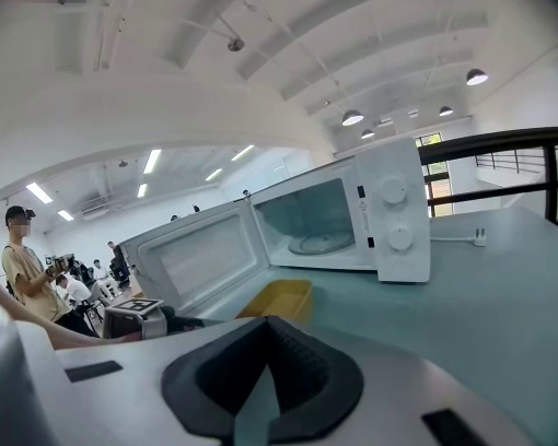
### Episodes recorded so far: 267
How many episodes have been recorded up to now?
267 episodes

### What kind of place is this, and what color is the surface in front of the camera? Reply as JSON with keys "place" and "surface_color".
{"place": "large indoor room with white walls", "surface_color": "pale blue-green"}

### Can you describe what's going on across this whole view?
A dark gripper points toward a white microwave with its door open, standing on a pale blue-green table beside a yellow container. Behind it is a bright white room with ceiling lights, where a person in a cap stands at the left and others are further back.

### I want to know how far the spot at pixel (143, 301) is from the camera. No need to be exact.
About 18 centimetres.

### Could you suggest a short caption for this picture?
Gripper facing an open white microwave

### I'm wondering how far the spot at pixel (328, 295) is from the spot at pixel (210, 120). No need to be exact.
The distance is about 307 centimetres.

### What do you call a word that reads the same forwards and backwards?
A palindrome

